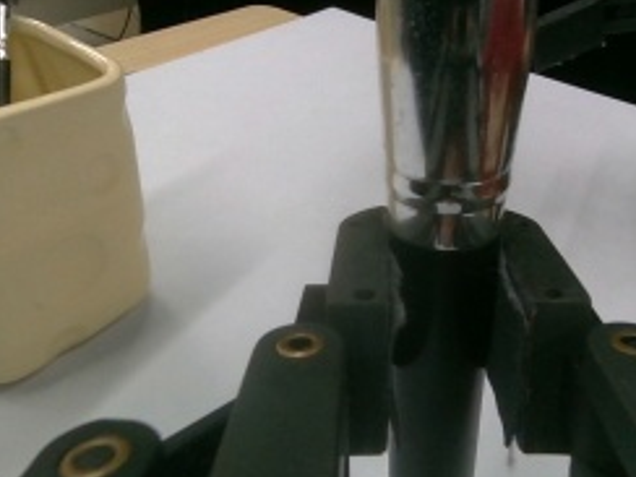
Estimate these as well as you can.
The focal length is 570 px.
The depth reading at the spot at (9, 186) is 0.18 metres.
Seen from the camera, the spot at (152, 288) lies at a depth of 0.27 metres.
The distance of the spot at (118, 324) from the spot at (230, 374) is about 0.06 metres.
